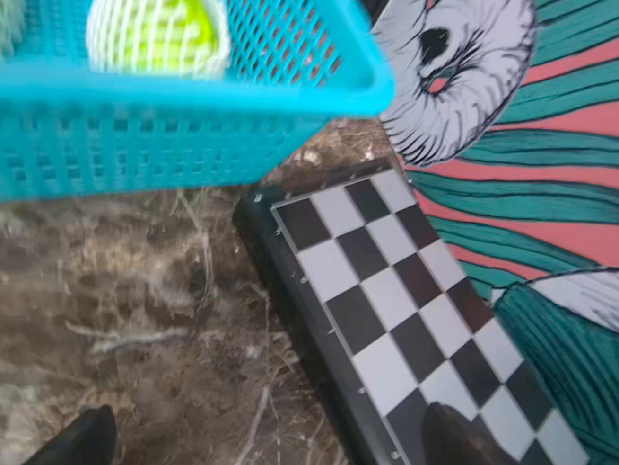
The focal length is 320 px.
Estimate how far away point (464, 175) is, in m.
0.339
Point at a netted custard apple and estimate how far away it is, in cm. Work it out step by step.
Position in the image: (159, 13)
Opposite edges: (90, 8), (226, 16)
Size in the image = √((226 - 90)² + (16 - 8)²) = 136 px
True size ≈ 8.3 cm
Depth = focal length × true size / size in the image = 320 × 8.3 / 136 = 19.5 cm
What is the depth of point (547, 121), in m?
0.270
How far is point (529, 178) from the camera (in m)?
0.285
